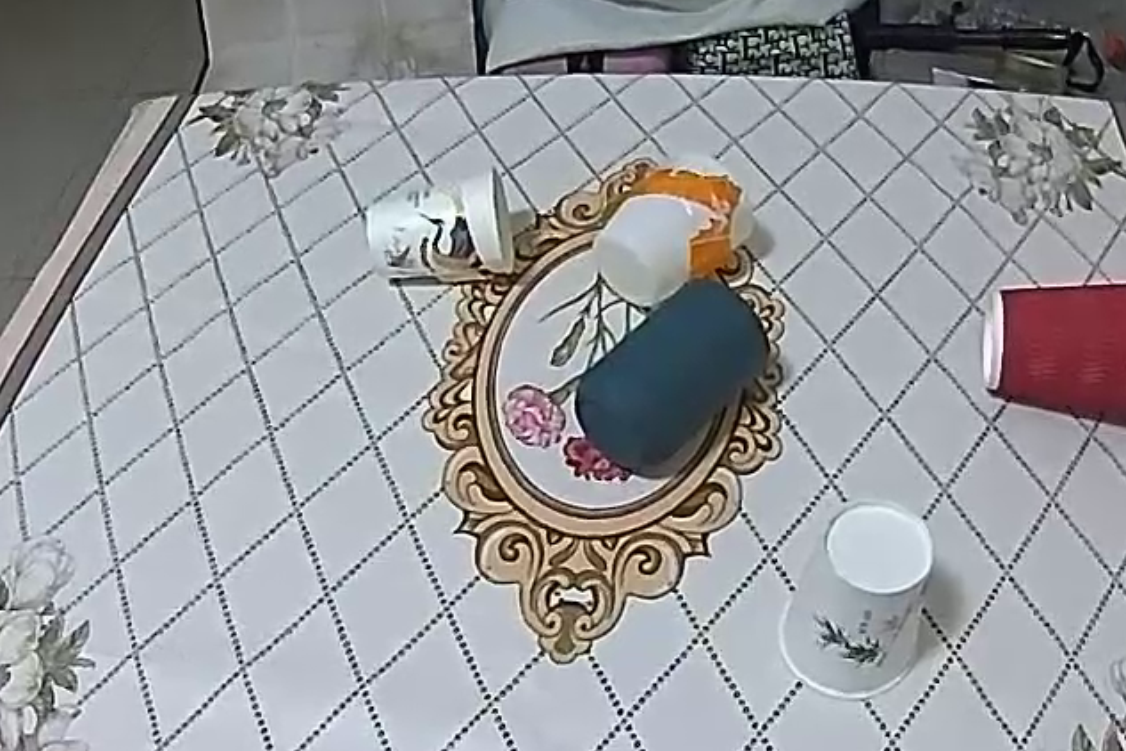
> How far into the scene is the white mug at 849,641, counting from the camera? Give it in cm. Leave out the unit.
50.7
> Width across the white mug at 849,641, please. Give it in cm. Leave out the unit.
5.9
